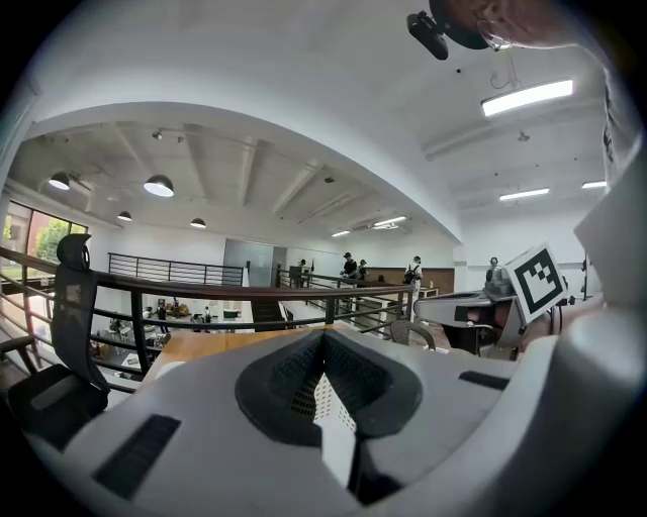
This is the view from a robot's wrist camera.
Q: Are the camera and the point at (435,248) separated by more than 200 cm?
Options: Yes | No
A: Yes
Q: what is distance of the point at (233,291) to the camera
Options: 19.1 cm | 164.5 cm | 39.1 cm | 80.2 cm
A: 80.2 cm
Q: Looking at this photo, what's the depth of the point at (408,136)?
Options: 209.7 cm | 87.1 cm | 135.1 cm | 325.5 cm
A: 209.7 cm
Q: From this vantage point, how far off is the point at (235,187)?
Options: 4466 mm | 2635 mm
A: 4466 mm
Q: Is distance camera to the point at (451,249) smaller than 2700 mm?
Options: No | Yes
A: No
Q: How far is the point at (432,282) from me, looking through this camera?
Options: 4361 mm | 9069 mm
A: 4361 mm
